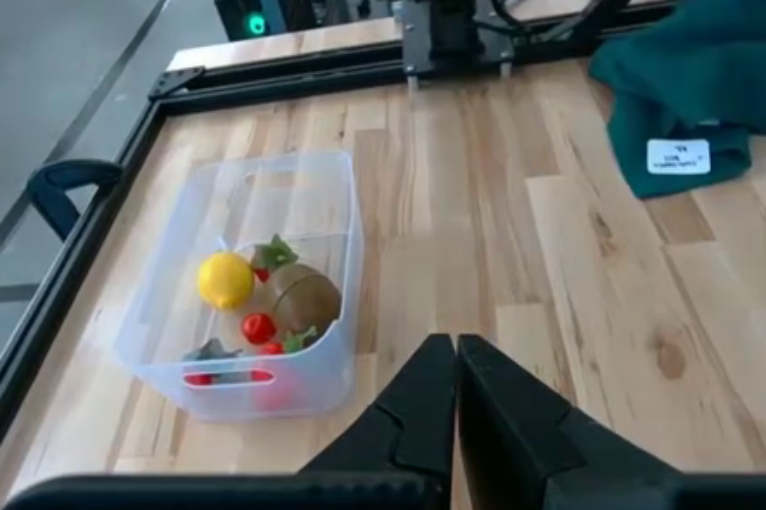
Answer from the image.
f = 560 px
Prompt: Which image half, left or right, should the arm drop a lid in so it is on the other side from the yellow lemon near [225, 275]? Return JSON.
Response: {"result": "right"}

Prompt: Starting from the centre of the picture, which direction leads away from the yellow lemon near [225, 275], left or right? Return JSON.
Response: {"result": "right"}

